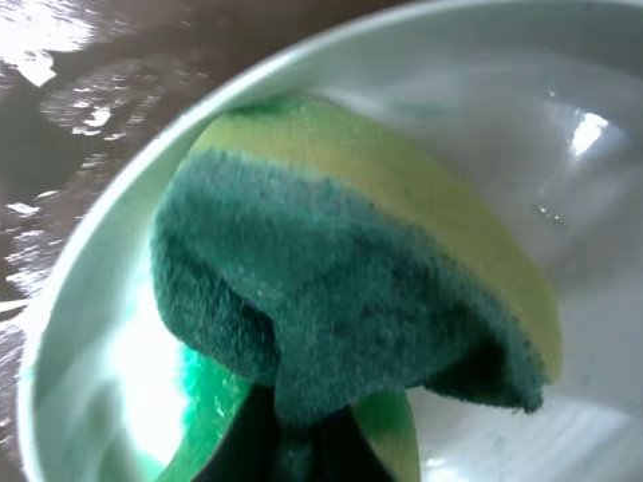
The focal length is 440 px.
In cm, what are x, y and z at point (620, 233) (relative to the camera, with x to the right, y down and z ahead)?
(7.2, -0.2, 10.8)

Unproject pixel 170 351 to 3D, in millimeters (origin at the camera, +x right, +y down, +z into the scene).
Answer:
(-35, 25, 98)

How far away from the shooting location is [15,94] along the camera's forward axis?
77mm

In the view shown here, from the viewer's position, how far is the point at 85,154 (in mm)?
83

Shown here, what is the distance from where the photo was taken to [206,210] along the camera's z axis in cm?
7.1

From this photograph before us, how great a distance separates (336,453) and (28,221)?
0.249 ft

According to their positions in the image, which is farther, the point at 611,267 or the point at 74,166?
the point at 611,267

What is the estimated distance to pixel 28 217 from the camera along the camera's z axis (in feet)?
0.283

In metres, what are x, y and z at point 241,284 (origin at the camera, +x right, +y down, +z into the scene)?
(-0.014, 0.007, 0.073)

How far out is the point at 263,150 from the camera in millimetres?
72

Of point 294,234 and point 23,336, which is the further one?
point 23,336

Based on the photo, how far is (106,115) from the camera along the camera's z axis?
0.081m

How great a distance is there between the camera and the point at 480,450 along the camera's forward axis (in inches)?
5.21

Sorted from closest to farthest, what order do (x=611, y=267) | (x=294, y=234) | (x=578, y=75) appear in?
(x=294, y=234)
(x=578, y=75)
(x=611, y=267)

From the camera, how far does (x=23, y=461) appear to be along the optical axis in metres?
0.112

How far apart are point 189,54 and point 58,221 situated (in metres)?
0.044

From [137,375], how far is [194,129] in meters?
0.060

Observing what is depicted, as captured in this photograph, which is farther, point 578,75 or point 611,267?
point 611,267

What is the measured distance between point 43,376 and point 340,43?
0.325ft

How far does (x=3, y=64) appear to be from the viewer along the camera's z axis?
75 millimetres

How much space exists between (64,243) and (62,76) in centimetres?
3.4

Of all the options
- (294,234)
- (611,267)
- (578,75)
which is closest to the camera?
(294,234)

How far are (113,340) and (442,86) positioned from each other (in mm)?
90
